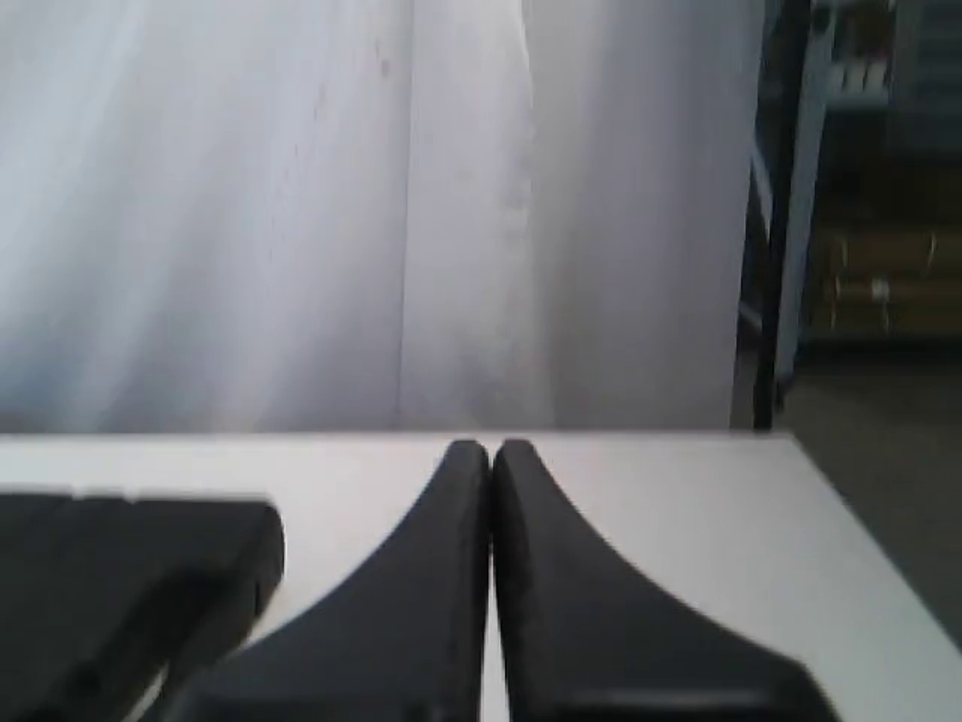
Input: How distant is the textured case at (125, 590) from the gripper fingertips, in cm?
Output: Around 37.2 centimeters to the textured case at (125, 590).
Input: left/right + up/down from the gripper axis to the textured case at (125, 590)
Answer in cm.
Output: Go 19.5 centimeters to the left and 20.7 centimeters down.
